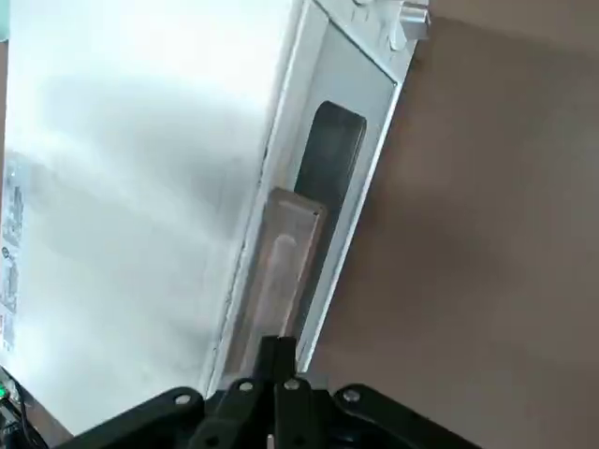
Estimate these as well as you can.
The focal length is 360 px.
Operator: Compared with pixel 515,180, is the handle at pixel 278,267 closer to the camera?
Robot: Yes.
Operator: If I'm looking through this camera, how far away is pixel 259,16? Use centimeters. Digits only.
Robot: 14.4
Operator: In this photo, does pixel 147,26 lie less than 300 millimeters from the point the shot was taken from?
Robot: Yes.
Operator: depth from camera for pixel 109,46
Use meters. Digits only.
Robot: 0.189
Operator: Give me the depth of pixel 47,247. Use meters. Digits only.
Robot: 0.245
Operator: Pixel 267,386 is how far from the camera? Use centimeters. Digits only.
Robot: 11.5
